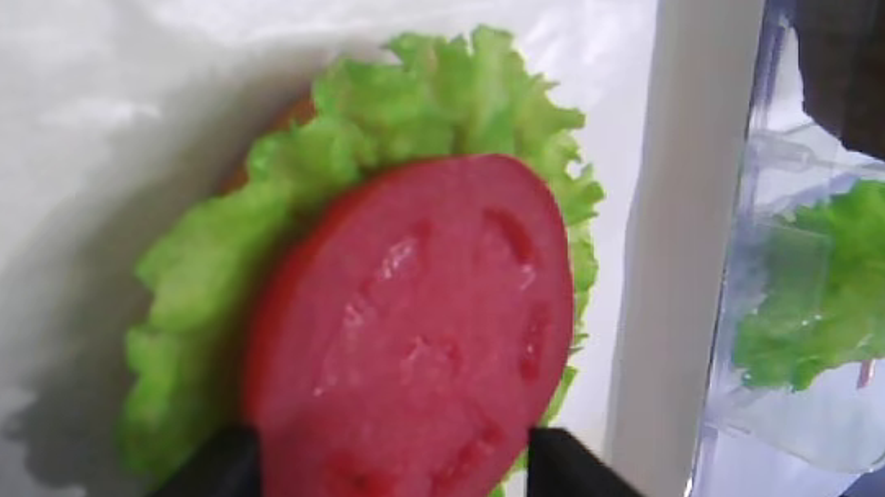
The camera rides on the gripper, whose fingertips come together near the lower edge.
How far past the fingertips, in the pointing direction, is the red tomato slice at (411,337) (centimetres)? That'd be 3.0 centimetres.
